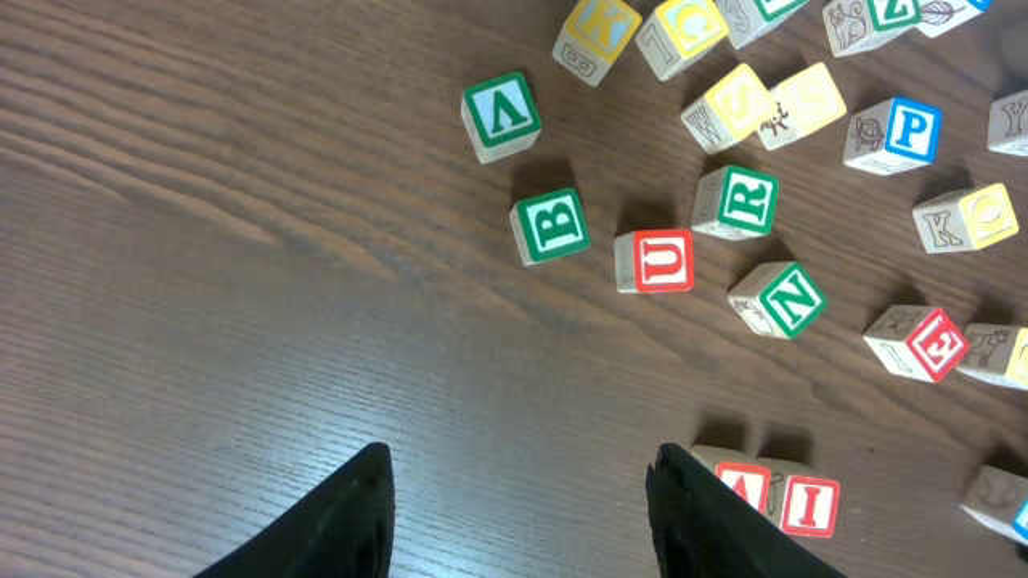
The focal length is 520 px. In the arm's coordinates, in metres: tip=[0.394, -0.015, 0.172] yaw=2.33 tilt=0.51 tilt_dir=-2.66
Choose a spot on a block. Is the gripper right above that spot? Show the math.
Block: at (893, 134)
Where the gripper would land: (463, 365)
Error right in the picture ≈ 0.223 m
Error up in the picture ≈ 0.123 m
Picture right, in the arm's axes = (cos(yaw), sin(yaw)) = (cos(2.33), sin(2.33)) = (-0.688, 0.725)
Picture up, in the arm's axes = (-sin(yaw), cos(yaw)) = (-0.725, -0.688)
Move = error right * picture right + error up * picture up = 0.223 * (-0.688, 0.725) + 0.123 * (-0.725, -0.688) = (-0.243, 0.077) m
Target = tip + move = (0.394, -0.015) + (-0.243, 0.077) = (0.151, 0.062) m
Length of the move = sqrt((-0.243)^2 + 0.077^2) = 0.255 m
Lined up (within 0.02 m)? 0.255 >= 0.02, so no
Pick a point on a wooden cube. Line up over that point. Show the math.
Wooden cube: at (966, 219)
Where the gripper would land: (463, 365)
Error right in the picture ≈ 0.266 m
Error up in the picture ≈ 0.080 m
Picture right, in the arm's axes = (cos(yaw), sin(yaw)) = (cos(2.33), sin(2.33)) = (-0.688, 0.725)
Picture up, in the arm's axes = (-sin(yaw), cos(yaw)) = (-0.725, -0.688)
Move = error right * picture right + error up * picture up = 0.266 * (-0.688, 0.725) + 0.080 * (-0.725, -0.688) = (-0.241, 0.138) m
Target = tip + move = (0.394, -0.015) + (-0.241, 0.138) = (0.153, 0.123) m
Length of the move = sqrt((-0.241)^2 + 0.138^2) = 0.278 m
Lined up to begin with (within 0.02 m)? 0.278 >= 0.02, so no
